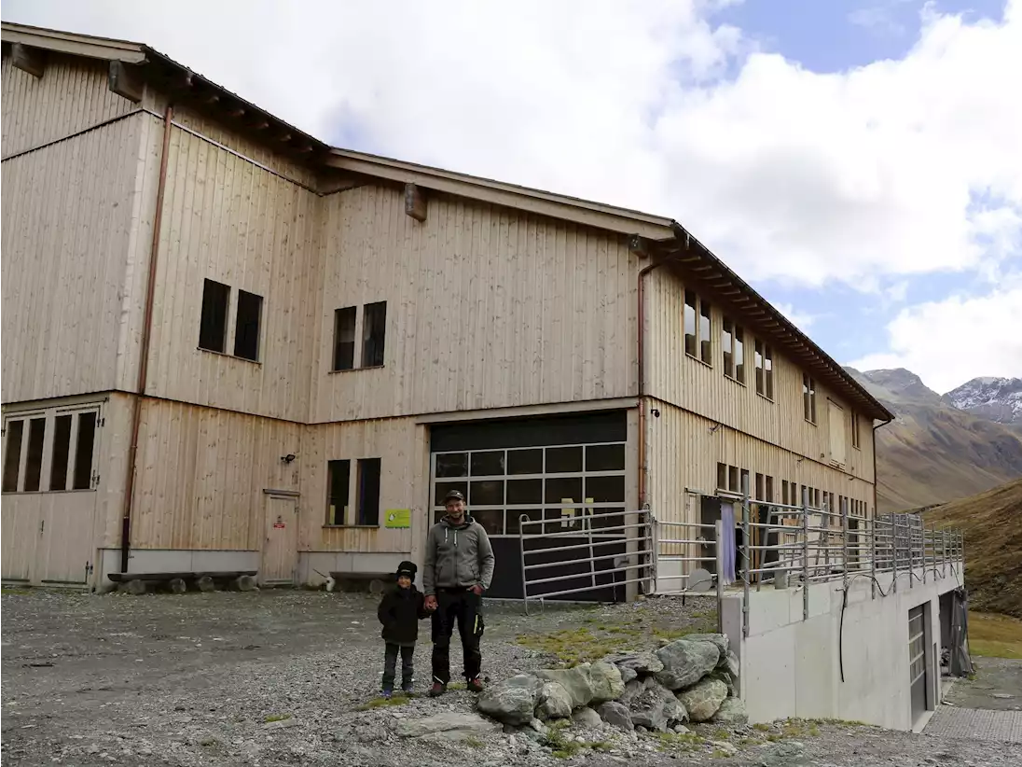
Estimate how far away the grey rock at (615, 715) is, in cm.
798.0
